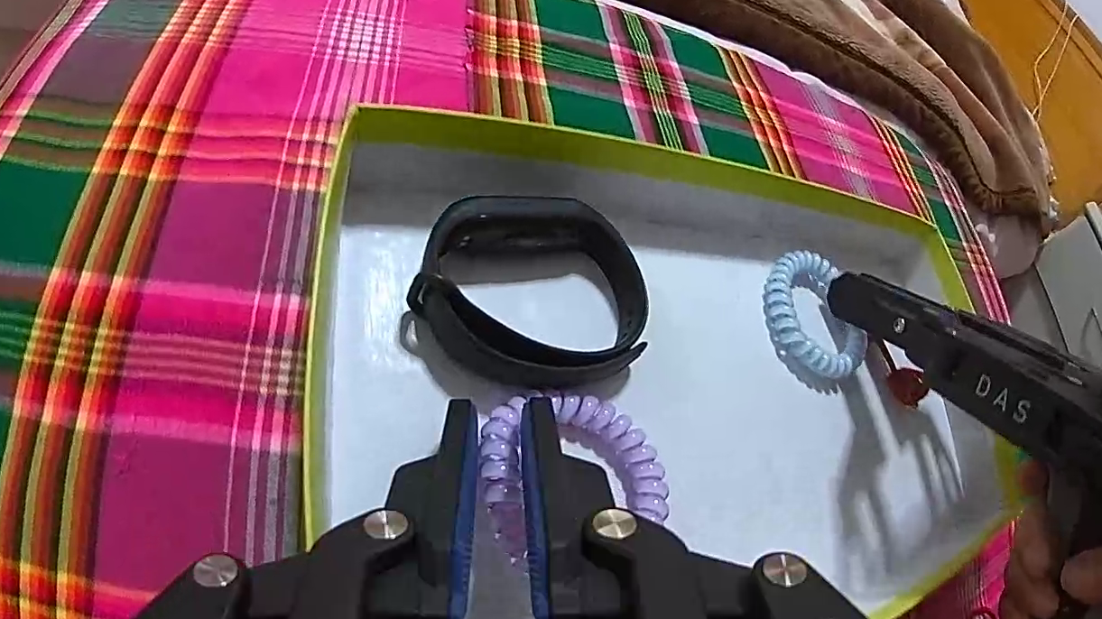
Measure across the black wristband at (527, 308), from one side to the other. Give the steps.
Real size ≈ 5.3 cm
Edges: (525, 385), (530, 197)
Size in the image = sqrt((530 - 525)^2 + (385 - 197)^2) = 188 px
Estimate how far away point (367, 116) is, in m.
0.14
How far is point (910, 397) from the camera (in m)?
0.18
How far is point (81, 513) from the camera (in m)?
0.09
